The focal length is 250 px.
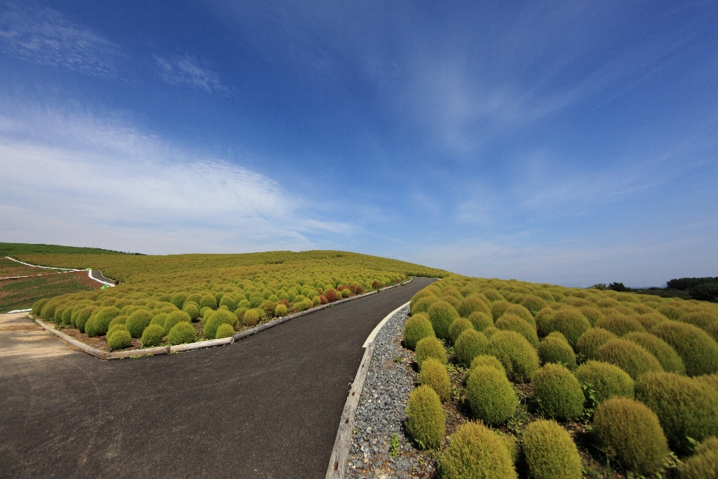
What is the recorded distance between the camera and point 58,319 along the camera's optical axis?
13742 mm

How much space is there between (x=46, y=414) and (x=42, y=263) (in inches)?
2982

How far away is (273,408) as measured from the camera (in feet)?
18.2

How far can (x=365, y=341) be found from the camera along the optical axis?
9.52 metres

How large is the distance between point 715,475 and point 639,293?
2243cm

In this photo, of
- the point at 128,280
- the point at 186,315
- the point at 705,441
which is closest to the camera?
the point at 705,441

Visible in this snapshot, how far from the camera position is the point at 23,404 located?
5.97m

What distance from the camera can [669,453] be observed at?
3920mm

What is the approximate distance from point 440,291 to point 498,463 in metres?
12.6

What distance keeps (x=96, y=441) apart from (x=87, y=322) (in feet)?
33.0

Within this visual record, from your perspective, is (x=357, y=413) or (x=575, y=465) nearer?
(x=575, y=465)

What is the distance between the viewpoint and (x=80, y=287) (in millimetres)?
29078

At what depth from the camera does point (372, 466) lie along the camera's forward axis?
3.99m

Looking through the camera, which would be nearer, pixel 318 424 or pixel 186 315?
pixel 318 424

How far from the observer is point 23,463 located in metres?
4.20

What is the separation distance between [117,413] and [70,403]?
5.40ft

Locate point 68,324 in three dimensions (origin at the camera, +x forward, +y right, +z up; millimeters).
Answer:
(13219, -15343, -4482)

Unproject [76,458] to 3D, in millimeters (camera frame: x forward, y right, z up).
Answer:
(4301, -4850, -3758)

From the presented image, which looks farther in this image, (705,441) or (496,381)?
(496,381)

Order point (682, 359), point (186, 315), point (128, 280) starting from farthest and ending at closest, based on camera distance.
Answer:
point (128, 280)
point (186, 315)
point (682, 359)

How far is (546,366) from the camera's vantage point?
5340mm

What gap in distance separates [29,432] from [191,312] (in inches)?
324

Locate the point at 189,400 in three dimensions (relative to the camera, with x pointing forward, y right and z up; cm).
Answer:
(597, -404, -383)
